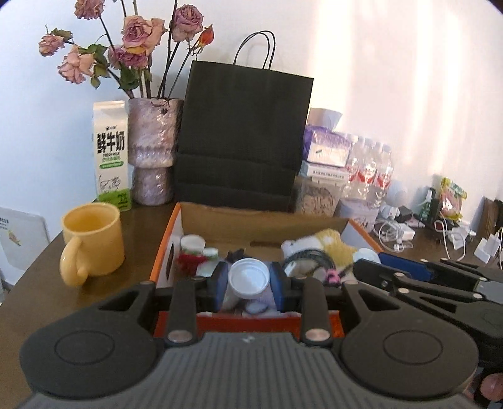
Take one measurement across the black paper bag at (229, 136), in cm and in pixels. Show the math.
Actual span ≈ 25.7 cm
Edge pixels: (179, 129), (302, 147)
Span in pixels = sqrt((302 - 179)^2 + (147 - 129)^2) = 124 px
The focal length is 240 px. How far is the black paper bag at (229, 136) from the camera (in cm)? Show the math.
Depth = focal length * actual span / span in pixels = 240 * 25.7 / 124 = 49.7 cm
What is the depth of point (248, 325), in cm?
20.0
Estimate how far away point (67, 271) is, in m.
0.215
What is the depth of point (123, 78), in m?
0.375
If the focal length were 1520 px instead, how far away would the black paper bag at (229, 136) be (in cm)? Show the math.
Depth = focal length * actual span / span in pixels = 1520 * 25.7 / 124 = 315.0 cm
